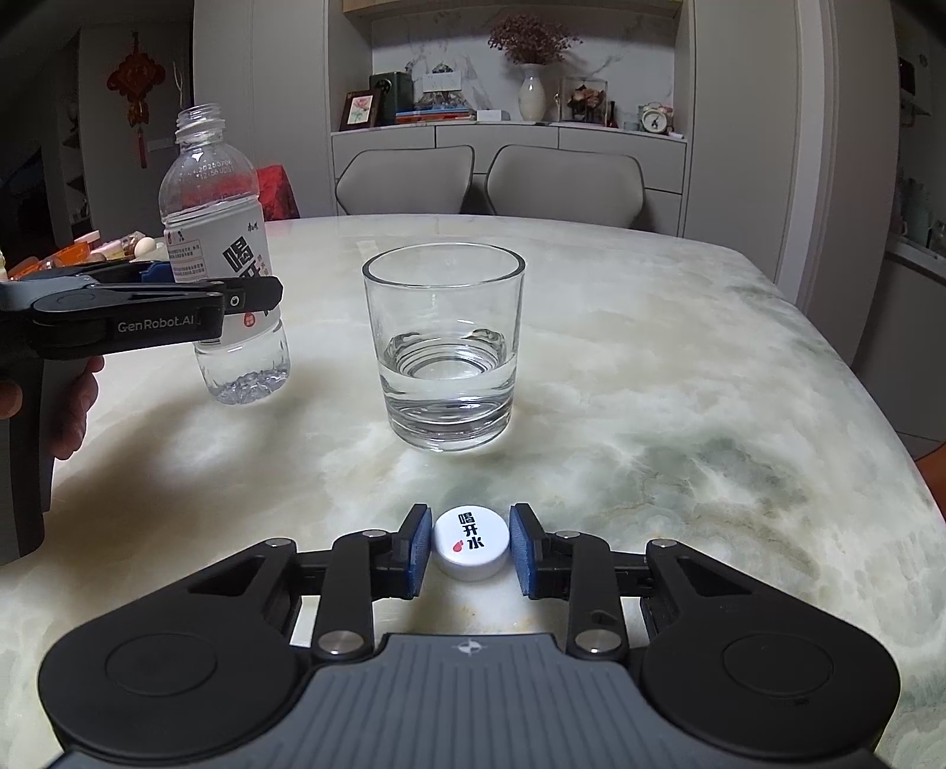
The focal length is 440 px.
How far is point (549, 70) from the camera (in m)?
1.260
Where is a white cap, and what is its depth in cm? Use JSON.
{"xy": [471, 538], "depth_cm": 13.6}
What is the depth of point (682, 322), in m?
0.342
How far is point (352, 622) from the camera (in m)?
0.063
